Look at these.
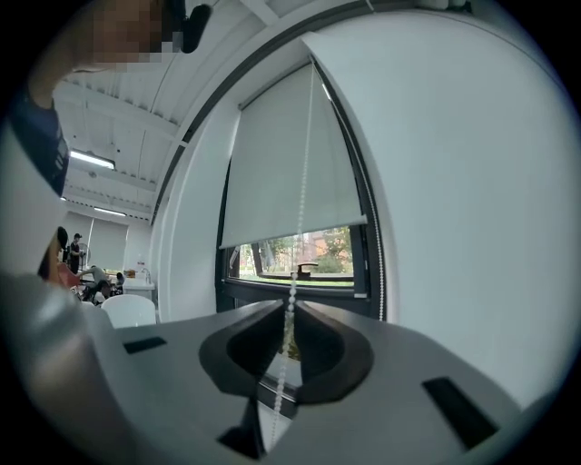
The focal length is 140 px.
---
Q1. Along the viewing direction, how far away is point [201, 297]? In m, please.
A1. 0.60

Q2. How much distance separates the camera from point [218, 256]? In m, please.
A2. 0.72

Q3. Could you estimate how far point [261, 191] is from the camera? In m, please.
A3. 0.60

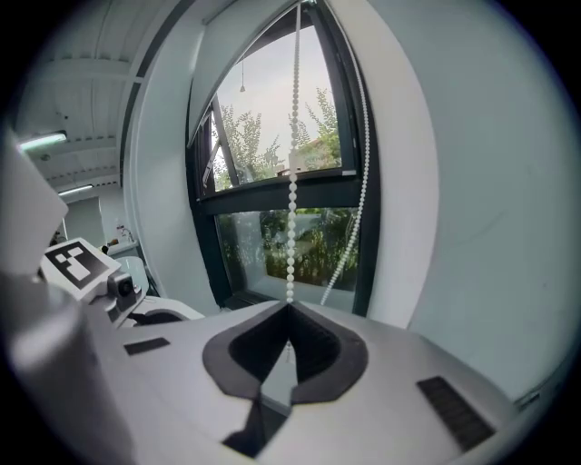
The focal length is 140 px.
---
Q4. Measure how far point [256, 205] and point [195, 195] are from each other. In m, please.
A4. 0.41

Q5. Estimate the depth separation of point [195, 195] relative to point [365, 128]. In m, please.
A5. 0.38

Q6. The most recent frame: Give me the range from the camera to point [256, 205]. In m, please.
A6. 0.46

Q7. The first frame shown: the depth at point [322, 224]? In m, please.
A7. 0.41

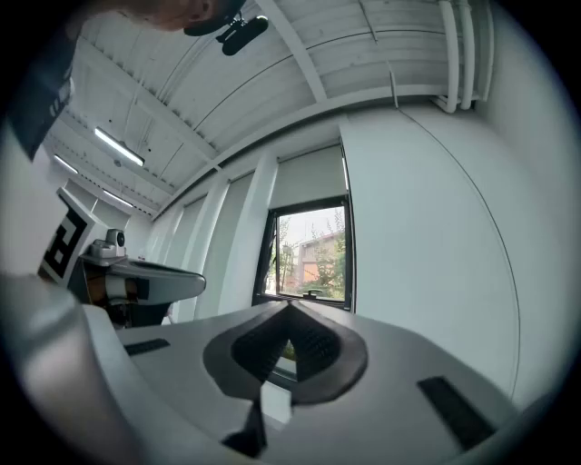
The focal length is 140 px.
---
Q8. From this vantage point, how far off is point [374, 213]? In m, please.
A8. 0.61

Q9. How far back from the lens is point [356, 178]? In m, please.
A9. 0.74

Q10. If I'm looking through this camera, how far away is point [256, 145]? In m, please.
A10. 1.62

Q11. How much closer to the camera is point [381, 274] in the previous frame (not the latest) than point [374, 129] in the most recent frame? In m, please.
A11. 0.56

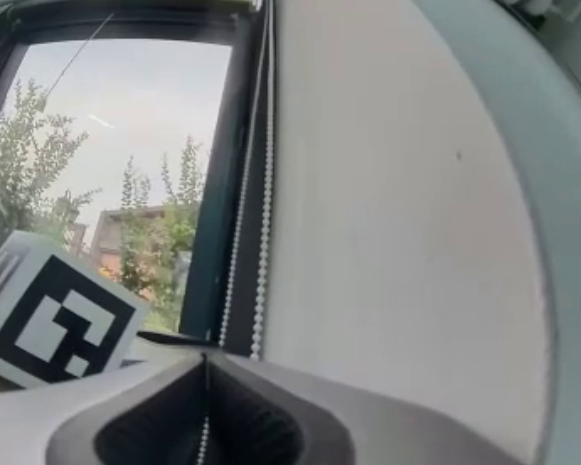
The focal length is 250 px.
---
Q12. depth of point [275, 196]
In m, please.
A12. 0.29

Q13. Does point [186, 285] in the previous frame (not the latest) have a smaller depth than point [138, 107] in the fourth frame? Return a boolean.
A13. true

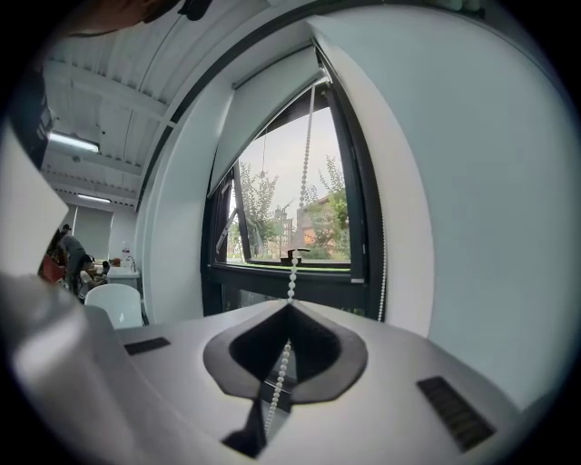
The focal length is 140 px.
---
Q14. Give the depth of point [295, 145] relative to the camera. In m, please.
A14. 0.61

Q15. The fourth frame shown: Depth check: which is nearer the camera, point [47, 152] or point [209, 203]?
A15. point [209, 203]

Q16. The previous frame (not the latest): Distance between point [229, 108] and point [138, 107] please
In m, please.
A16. 0.27

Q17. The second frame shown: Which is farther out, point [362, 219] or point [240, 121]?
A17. point [240, 121]

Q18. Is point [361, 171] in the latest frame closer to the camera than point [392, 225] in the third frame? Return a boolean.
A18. true

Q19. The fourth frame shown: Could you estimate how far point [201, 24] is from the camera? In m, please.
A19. 0.48

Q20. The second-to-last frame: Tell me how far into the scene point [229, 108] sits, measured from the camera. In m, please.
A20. 0.37

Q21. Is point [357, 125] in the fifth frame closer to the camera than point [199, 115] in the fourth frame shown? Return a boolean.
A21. true

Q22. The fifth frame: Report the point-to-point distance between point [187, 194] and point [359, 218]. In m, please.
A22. 0.77

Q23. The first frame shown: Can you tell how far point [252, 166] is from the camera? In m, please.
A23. 0.69

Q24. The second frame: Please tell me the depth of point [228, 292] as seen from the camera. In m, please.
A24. 0.81

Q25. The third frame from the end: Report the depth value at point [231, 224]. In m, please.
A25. 1.52

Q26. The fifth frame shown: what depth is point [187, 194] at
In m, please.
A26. 0.59

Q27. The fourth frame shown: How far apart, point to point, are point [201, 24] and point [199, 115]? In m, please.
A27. 0.25

